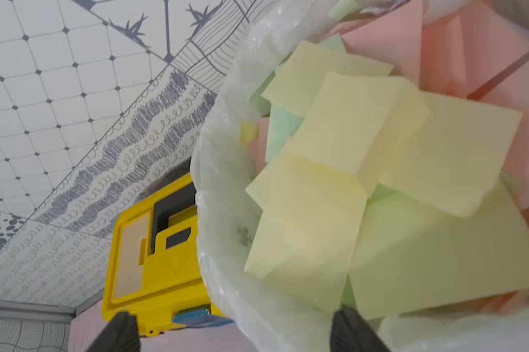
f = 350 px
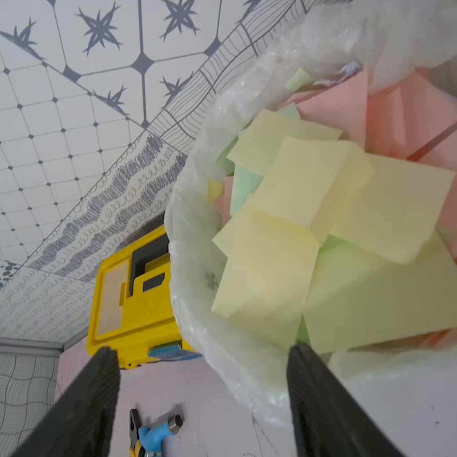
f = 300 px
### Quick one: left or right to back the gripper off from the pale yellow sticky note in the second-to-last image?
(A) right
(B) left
B

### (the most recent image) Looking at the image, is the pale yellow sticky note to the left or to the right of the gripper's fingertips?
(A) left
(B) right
B

